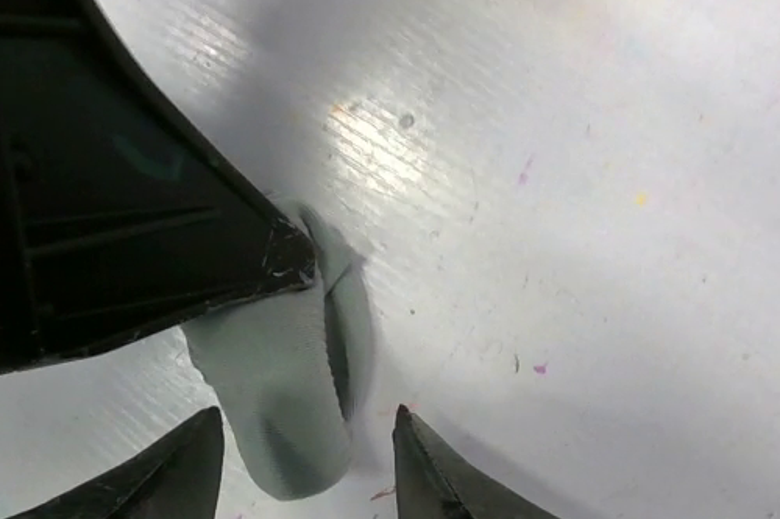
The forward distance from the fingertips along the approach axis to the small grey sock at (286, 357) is 2.4cm.
